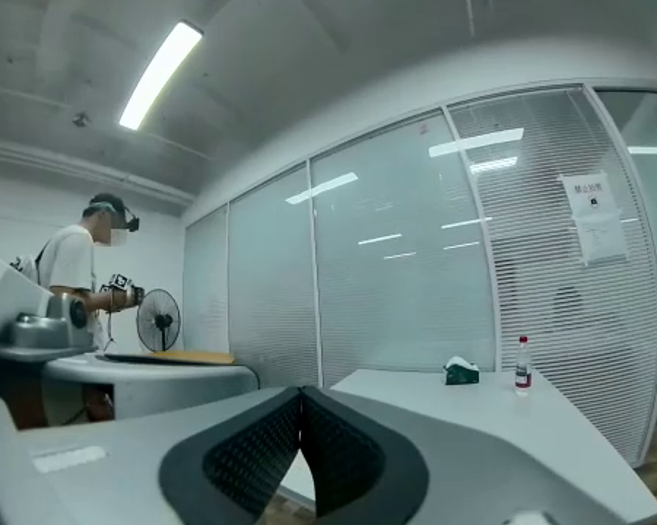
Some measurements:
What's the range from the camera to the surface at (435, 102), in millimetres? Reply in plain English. Relative to the camera, the surface at (435, 102) sits at a depth of 1245 millimetres.
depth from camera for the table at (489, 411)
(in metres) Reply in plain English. In this image, the depth of the table at (489, 411) is roughly 0.55 metres.
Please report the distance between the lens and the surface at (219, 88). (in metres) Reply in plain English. In this image, the depth of the surface at (219, 88) is roughly 1.94 metres.
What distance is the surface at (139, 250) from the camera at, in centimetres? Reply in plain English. The surface at (139, 250) has a depth from the camera of 219 centimetres.
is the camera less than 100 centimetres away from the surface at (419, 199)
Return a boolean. false
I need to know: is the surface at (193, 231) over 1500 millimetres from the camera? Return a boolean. true
